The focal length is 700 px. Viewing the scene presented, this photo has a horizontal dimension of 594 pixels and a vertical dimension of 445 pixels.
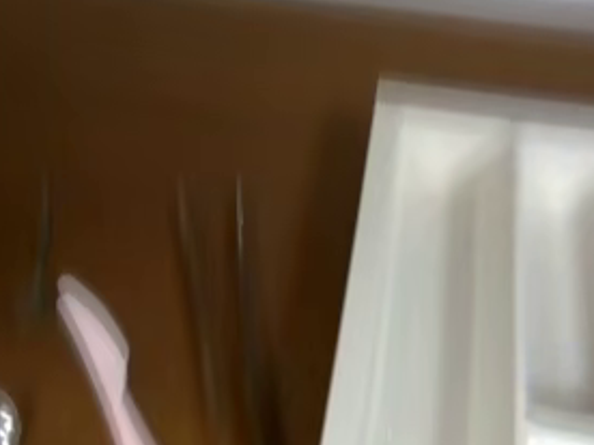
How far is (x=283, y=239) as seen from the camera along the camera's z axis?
0.463 m

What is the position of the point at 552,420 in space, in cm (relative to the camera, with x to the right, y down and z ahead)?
(12.2, 9.6, 34.5)

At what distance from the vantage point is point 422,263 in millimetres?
456

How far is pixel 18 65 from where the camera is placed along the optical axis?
0.560 meters

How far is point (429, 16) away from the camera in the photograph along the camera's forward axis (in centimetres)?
61.0

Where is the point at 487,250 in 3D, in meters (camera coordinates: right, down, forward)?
(0.119, 0.018, 0.453)

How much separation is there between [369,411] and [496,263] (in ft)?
0.408

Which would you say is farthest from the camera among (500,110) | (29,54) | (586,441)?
(29,54)

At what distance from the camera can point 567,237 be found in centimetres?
46.6

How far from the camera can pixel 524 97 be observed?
0.550 m

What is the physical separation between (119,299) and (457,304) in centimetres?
21.0

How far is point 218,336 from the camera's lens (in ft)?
1.374

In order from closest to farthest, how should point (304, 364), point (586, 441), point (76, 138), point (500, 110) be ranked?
point (586, 441) < point (304, 364) < point (500, 110) < point (76, 138)

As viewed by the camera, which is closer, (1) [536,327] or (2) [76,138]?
(1) [536,327]

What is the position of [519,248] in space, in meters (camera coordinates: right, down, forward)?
(0.129, 0.015, 0.420)

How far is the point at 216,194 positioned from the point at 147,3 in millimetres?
229

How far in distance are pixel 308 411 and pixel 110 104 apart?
0.289m

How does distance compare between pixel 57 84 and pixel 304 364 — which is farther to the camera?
pixel 57 84

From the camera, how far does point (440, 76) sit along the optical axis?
56.5 centimetres

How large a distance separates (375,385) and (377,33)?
316mm

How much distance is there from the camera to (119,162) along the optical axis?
0.500 metres

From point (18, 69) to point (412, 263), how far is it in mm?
352

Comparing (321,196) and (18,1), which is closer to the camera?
(321,196)
